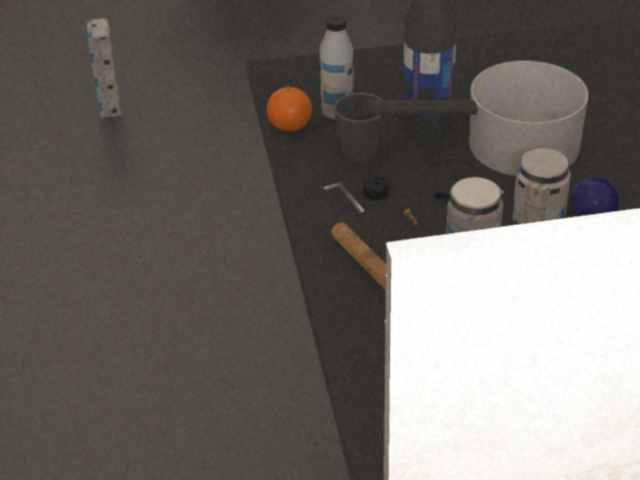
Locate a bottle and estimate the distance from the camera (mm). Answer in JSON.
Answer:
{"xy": [335, 64], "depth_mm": 1895}

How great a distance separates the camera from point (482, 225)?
5.217 feet

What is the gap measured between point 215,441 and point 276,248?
22.15 inches

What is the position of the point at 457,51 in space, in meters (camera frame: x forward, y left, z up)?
(2.106, -0.232, 0.318)

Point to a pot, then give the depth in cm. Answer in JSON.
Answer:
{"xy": [511, 100], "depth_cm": 193.4}

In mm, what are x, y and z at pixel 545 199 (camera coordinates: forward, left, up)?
(1677, -303, 54)

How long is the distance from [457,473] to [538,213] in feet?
2.23

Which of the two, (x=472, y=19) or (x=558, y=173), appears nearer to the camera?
(x=558, y=173)

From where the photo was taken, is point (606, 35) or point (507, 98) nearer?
point (507, 98)

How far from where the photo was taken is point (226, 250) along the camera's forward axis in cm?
272.5

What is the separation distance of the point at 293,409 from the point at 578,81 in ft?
2.84

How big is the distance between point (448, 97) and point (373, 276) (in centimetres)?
37.0

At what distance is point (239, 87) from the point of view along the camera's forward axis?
3237mm

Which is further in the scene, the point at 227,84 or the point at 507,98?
the point at 227,84

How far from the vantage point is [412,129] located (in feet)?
6.26

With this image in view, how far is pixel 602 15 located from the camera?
3.48m

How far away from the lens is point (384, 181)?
1796mm

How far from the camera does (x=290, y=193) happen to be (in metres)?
1.81

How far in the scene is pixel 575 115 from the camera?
70.23 inches
